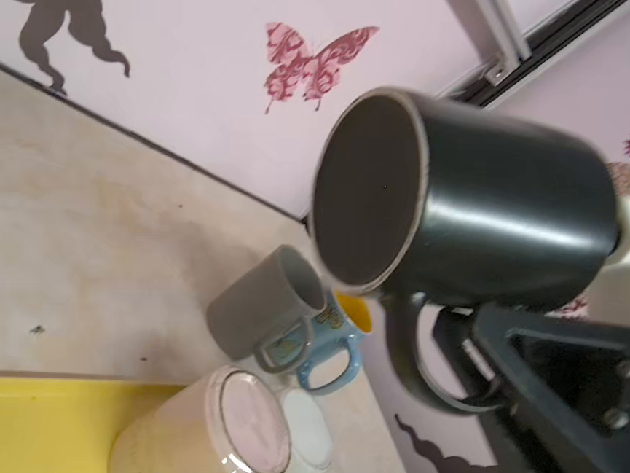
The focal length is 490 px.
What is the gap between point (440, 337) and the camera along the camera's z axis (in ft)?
0.74

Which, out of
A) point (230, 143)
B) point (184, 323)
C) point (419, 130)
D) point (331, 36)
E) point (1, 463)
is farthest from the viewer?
point (230, 143)

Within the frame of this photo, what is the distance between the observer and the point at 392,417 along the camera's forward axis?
0.85 metres

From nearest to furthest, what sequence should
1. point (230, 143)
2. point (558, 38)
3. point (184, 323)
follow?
point (184, 323) < point (230, 143) < point (558, 38)

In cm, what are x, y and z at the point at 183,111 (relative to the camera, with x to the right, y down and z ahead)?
(-19.3, -16.7, 69.6)

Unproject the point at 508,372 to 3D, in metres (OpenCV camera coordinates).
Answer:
(0.074, 0.052, 0.212)

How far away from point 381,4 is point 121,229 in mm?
473

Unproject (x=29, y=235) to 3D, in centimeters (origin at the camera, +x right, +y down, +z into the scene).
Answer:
(-25.4, -0.2, 39.5)

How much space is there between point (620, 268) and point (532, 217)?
0.321 feet

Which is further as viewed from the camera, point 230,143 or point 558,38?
point 558,38

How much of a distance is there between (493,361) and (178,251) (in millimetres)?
428

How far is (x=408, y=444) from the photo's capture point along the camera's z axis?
2.718 ft

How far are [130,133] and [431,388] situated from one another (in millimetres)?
587

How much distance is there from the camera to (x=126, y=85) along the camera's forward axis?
2.036 ft

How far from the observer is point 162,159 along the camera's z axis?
2.160 ft

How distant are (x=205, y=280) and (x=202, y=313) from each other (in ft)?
0.16

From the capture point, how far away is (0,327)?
32.5 centimetres

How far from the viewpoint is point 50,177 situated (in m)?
0.46

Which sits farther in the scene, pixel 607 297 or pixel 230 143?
pixel 230 143

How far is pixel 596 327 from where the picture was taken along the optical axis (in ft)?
0.75

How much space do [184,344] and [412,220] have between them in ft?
1.21

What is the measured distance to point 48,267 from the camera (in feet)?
1.30

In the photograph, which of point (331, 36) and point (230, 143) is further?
point (230, 143)
